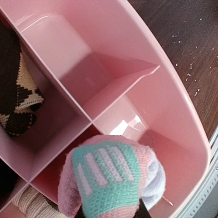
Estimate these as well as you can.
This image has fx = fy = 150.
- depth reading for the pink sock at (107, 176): 6.3 centimeters
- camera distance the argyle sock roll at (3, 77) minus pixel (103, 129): -8.7 centimeters
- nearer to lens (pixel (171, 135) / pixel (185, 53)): pixel (171, 135)
